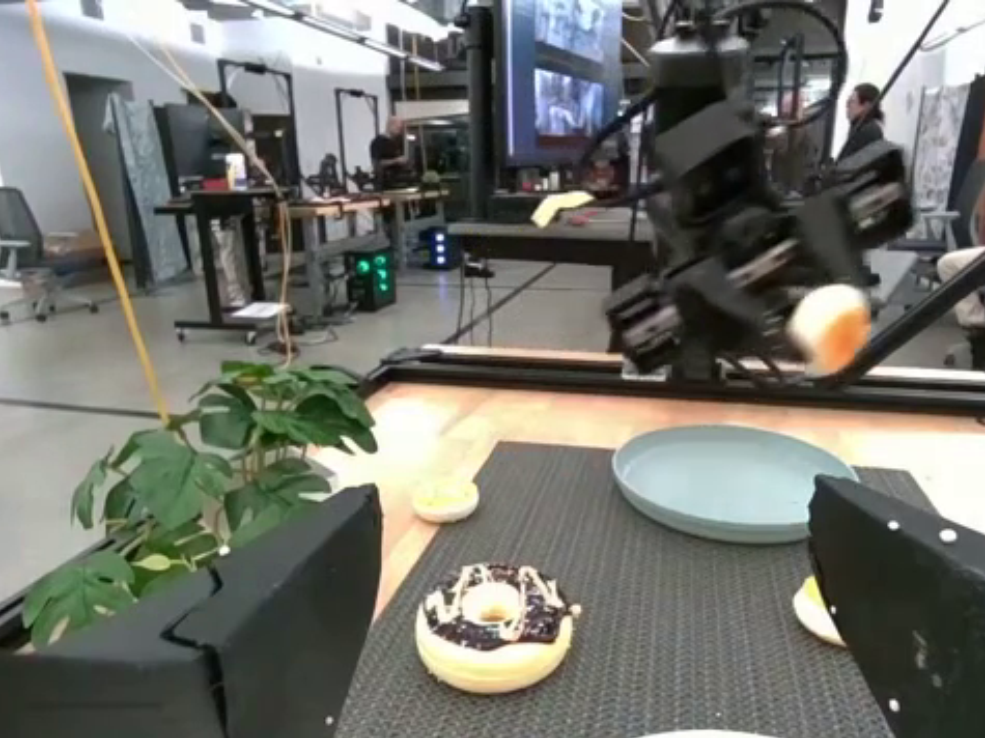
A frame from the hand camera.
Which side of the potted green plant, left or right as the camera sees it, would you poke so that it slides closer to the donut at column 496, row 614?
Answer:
Left.
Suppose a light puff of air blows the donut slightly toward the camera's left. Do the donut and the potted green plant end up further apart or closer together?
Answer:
Closer together.
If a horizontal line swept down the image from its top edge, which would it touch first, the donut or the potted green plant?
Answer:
The potted green plant.
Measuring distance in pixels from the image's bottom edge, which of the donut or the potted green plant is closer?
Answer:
The donut.
